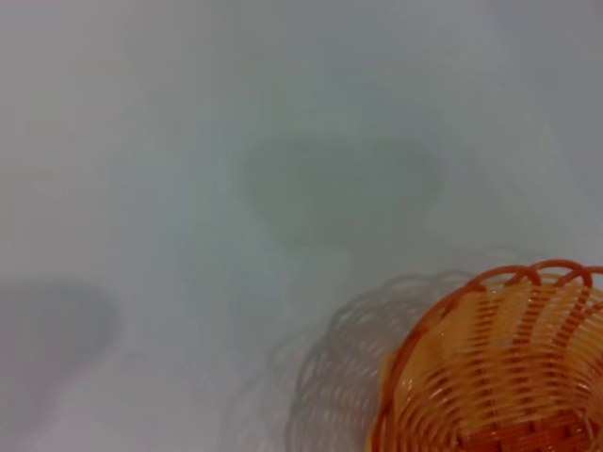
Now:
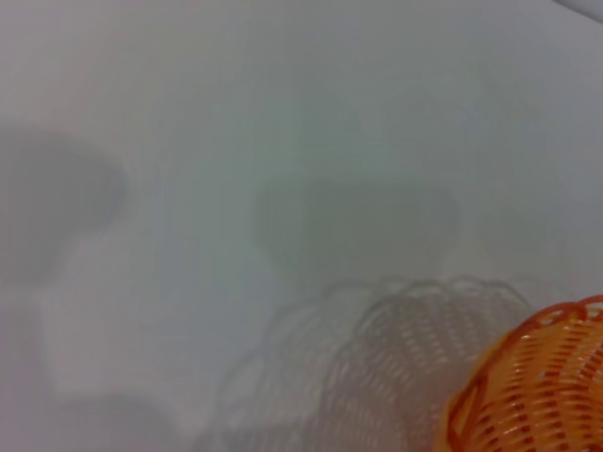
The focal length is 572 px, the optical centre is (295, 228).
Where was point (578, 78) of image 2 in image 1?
out of view
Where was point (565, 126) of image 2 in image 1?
out of view
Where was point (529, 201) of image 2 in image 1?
out of view
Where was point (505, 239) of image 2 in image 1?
out of view
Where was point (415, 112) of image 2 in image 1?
out of view
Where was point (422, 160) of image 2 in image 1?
out of view
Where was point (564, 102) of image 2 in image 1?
out of view
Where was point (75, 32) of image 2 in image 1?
out of view
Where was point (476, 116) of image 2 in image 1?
out of view
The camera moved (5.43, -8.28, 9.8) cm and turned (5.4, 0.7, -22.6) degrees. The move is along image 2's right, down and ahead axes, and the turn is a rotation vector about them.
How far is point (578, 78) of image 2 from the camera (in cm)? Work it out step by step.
Same point in image 1: out of view, so can't triangulate
Estimated depth ≈ 39.1 cm
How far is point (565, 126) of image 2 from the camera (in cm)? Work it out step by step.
Same point in image 1: out of view, so can't triangulate
Estimated depth ≈ 36.6 cm
